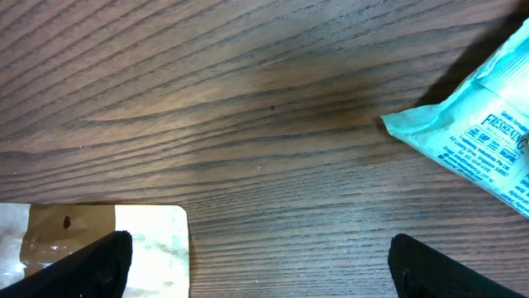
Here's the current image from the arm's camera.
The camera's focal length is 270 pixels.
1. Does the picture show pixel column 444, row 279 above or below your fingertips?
below
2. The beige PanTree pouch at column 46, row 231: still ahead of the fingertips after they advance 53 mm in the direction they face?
yes
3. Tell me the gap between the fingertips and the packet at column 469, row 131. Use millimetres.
82
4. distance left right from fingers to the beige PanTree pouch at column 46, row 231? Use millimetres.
146 to the left
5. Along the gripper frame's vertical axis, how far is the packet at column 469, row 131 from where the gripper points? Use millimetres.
39 up
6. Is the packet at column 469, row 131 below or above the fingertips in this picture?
above
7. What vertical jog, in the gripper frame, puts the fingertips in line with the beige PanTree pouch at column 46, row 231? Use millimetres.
55 down
